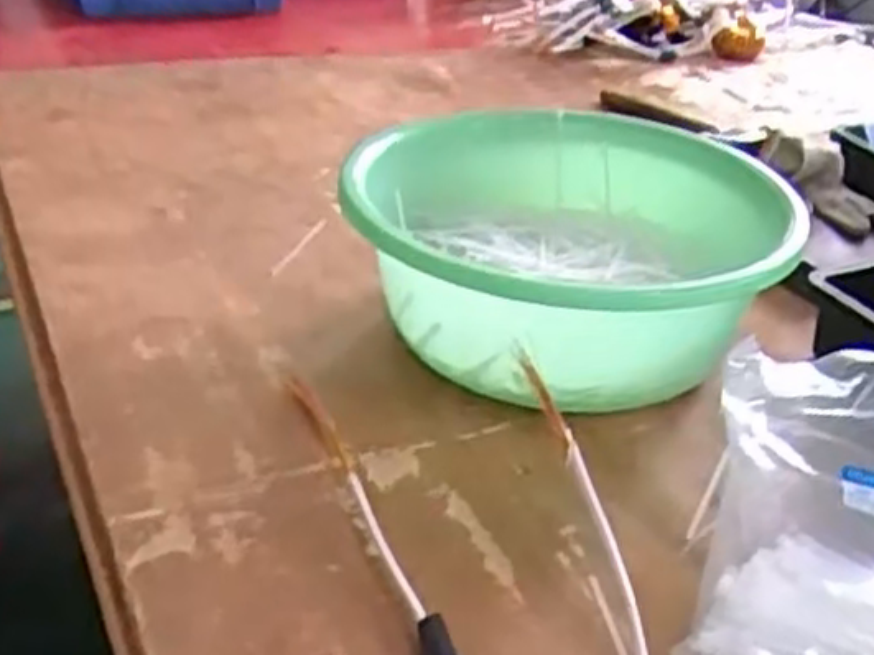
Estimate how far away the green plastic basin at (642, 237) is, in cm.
79.6
